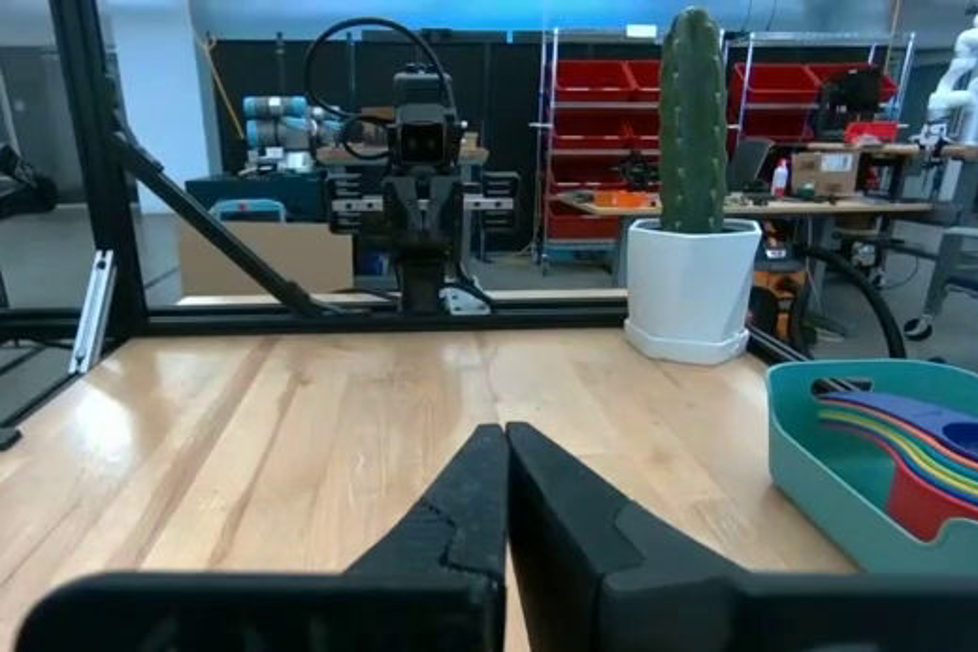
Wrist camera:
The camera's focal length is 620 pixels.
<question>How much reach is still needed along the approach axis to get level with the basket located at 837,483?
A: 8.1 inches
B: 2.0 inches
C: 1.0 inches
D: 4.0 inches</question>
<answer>A</answer>
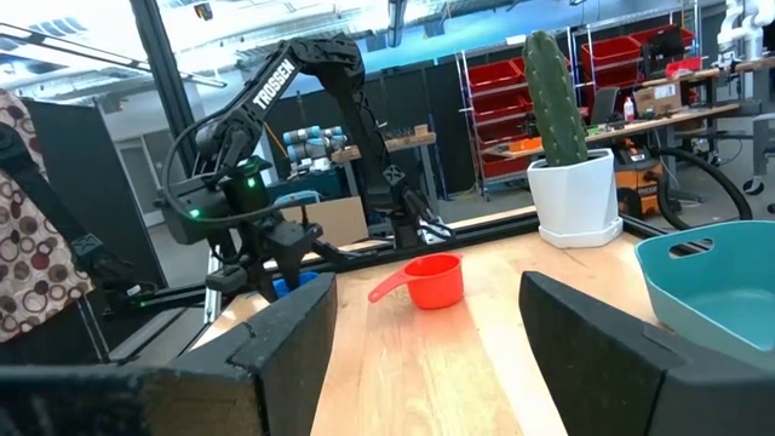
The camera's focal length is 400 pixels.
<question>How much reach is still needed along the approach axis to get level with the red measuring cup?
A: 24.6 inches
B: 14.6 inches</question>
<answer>B</answer>
